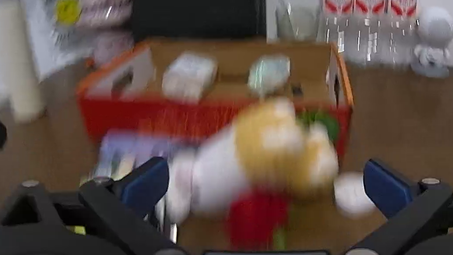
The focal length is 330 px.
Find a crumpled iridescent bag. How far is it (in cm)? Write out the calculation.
Pixel: (268, 70)
Endpoints: (247, 78), (290, 75)
Span in pixels = sqrt((290 - 247)^2 + (78 - 75)^2) = 43 px
Physical span: about 6.3 cm
Distance from the camera = focal length * physical span / span in pixels = 330 * 6.3 / 43 = 48.3 cm
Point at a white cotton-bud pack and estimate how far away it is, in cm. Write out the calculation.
Pixel: (190, 74)
Endpoints: (165, 70), (211, 84)
Span in pixels = sqrt((211 - 165)^2 + (84 - 70)^2) = 48 px
Physical span: about 7.5 cm
Distance from the camera = focal length * physical span / span in pixels = 330 * 7.5 / 48 = 51.6 cm
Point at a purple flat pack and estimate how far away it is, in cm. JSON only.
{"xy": [134, 150], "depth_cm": 32.5}
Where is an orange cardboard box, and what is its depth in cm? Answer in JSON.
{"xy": [218, 115], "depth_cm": 33.7}
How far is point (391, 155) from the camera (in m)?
0.356
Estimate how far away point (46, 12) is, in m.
0.660
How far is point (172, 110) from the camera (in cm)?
34.1
